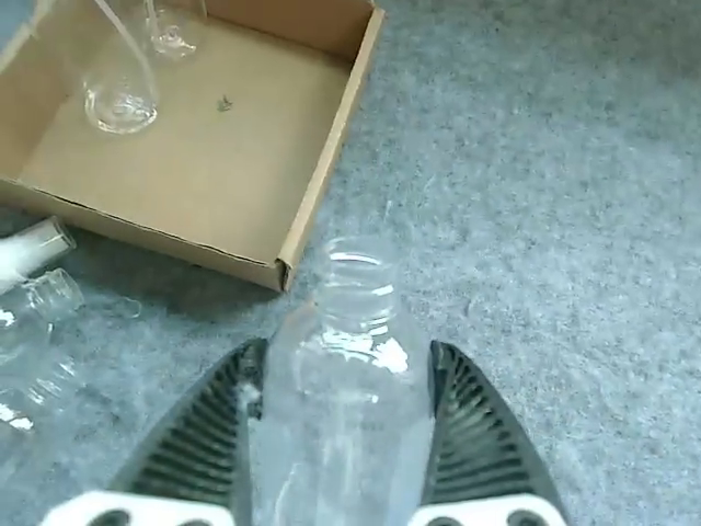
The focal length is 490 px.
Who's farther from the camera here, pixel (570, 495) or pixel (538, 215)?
pixel (538, 215)
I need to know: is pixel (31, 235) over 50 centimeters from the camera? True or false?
False
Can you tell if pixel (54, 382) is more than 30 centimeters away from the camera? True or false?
False
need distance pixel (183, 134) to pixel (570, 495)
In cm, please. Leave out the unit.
25.8
